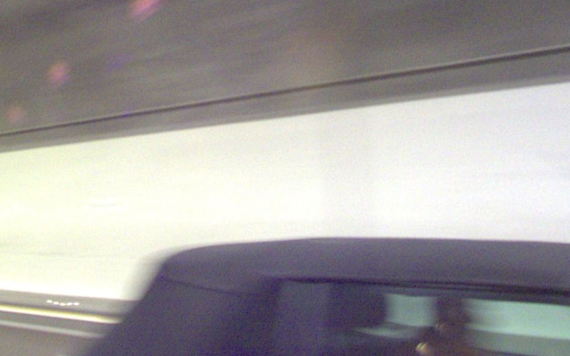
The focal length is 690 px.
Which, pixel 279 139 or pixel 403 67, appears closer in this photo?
pixel 403 67

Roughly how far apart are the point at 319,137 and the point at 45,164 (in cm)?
610

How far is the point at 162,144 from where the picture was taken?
39.1ft

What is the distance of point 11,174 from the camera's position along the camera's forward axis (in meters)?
14.1

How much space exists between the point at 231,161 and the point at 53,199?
4.49 metres

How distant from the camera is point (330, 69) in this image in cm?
1012

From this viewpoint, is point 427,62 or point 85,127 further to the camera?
point 85,127

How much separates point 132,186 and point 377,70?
4976 mm

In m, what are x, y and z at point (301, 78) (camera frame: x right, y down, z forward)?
(0.19, -1.40, 10.29)

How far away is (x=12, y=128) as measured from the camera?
44.8 ft

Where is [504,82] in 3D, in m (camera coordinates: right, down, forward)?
(2.59, -1.11, 9.19)

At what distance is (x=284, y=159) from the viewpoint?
10.8 metres

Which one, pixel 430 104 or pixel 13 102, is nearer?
pixel 430 104

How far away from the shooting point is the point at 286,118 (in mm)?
10657

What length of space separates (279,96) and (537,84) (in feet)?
11.2

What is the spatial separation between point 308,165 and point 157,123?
9.44ft

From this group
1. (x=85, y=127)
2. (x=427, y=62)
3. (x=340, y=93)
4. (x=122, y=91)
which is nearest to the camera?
(x=427, y=62)

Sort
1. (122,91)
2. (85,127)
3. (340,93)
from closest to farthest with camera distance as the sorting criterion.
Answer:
(340,93), (122,91), (85,127)

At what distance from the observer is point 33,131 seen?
13421 mm

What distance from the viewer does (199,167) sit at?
11.7m

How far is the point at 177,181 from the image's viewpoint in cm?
1189

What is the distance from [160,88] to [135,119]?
92 cm

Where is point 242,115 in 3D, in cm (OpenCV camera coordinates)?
(-68, -96, 1100)
